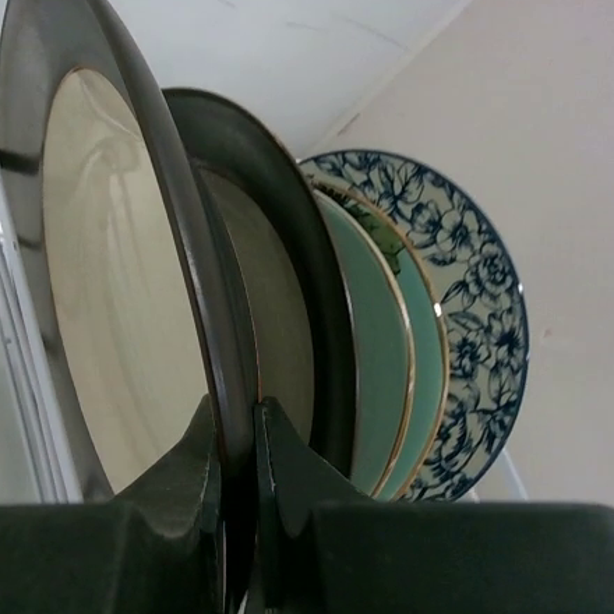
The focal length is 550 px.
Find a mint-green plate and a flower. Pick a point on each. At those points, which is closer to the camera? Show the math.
Mint-green plate: pixel (381, 323), depth ≈ 23.4 cm
Flower: pixel (470, 353), depth ≈ 28.0 cm
Compare the depths: 23.4 < 28.0
Closer: mint-green plate
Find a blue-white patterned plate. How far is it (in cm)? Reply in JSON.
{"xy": [470, 270], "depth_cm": 27.5}
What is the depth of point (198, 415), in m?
0.12
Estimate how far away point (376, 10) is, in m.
0.44
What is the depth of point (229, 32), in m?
0.41
